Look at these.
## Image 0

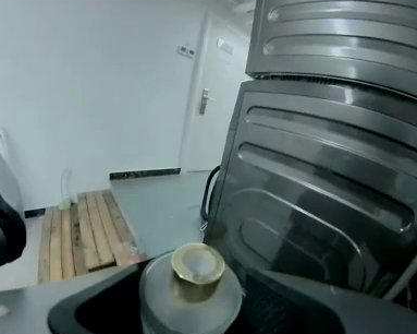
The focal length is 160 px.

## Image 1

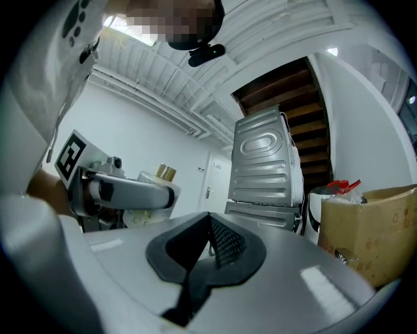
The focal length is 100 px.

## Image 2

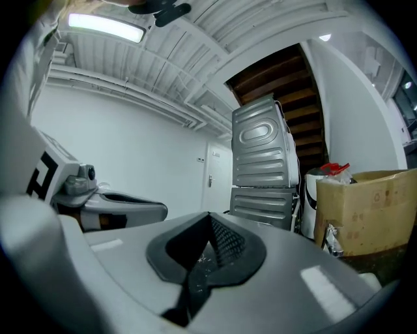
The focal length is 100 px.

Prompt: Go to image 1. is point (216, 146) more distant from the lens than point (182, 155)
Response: yep

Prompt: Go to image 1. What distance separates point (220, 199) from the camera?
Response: approx. 267.4cm

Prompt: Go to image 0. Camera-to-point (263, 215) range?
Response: approx. 39.6cm

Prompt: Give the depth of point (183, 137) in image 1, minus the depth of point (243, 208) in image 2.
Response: 143.0cm

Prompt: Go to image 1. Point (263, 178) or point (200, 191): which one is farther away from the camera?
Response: point (200, 191)

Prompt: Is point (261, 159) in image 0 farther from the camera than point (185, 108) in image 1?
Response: nope

